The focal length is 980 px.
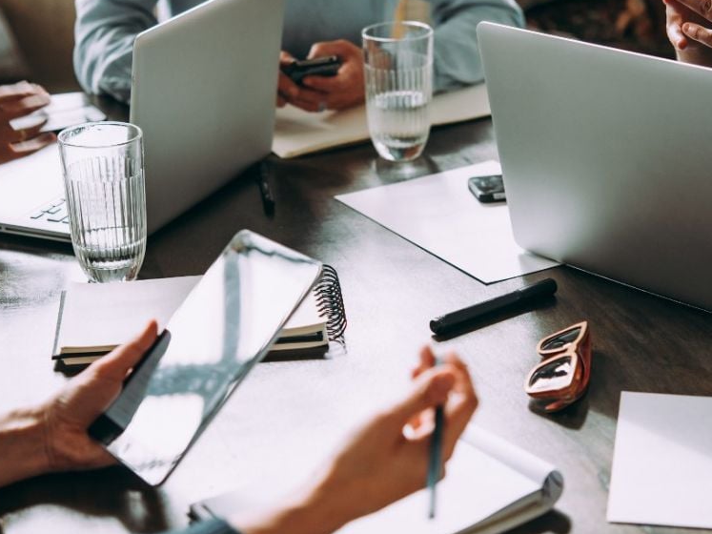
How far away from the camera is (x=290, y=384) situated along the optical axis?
871 millimetres

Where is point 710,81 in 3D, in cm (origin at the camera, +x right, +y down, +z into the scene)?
(31, -16, 84)

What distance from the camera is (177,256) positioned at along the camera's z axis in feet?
3.67

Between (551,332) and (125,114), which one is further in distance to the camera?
(125,114)

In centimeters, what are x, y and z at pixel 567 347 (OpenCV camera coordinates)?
(19, 7, 86)

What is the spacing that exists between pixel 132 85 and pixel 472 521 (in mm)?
612

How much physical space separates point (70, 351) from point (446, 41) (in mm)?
950

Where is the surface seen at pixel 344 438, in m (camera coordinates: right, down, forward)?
(-0.01, 0.11, 0.64)

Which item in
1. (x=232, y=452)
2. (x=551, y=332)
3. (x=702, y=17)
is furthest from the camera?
(x=702, y=17)

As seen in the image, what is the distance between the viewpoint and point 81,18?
1.68 m

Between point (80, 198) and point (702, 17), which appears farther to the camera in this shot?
point (702, 17)

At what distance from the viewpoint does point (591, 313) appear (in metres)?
0.97

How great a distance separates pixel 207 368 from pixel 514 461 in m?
0.25

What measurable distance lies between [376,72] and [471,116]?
0.25 m

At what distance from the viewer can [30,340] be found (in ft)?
3.12

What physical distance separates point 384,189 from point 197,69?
0.95 feet

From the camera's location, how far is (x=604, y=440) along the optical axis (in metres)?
0.78

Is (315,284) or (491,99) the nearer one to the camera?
(315,284)

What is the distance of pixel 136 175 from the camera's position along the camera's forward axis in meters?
1.01

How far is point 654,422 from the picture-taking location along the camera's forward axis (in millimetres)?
798

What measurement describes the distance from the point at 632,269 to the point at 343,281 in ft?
0.99

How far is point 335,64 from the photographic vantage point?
152 centimetres

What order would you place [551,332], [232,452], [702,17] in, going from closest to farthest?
[232,452] < [551,332] < [702,17]
